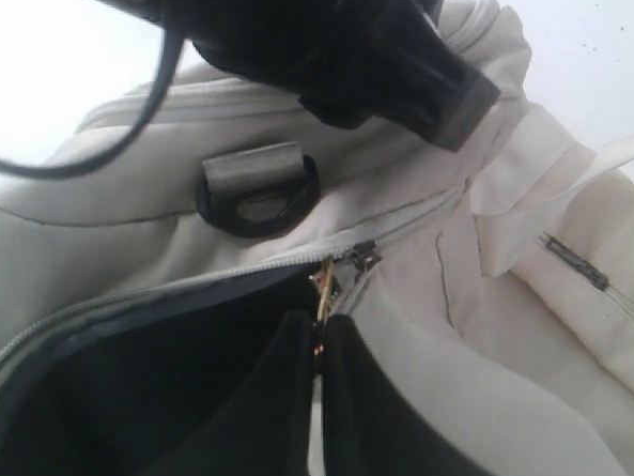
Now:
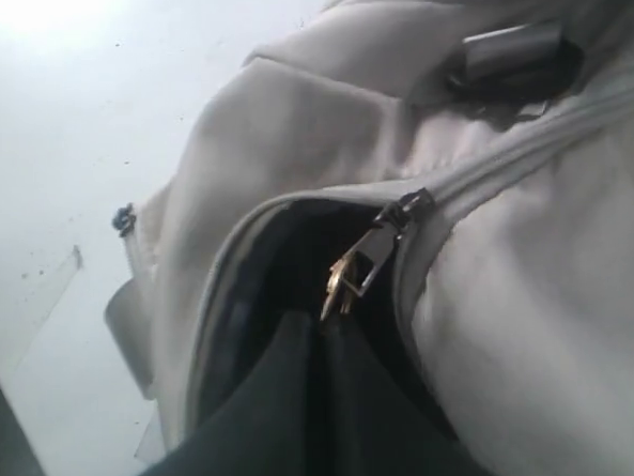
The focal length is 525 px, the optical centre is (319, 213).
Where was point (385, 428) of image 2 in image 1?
on the gripper
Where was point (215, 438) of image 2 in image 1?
on the gripper
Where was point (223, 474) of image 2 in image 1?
on the gripper
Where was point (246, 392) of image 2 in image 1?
on the gripper
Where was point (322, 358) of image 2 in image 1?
on the gripper
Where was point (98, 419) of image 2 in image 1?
out of view
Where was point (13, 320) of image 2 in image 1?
out of view
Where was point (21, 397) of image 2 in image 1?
out of view
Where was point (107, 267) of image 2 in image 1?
out of view
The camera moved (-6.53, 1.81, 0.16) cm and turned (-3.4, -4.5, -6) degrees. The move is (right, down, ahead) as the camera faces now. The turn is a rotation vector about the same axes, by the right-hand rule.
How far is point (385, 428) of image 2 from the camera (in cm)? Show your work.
In image 1: it moves with the camera, so can't triangulate
Estimated depth ≈ 7.4 cm
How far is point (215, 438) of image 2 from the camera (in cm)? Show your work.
In image 1: it moves with the camera, so can't triangulate
Estimated depth ≈ 7.0 cm
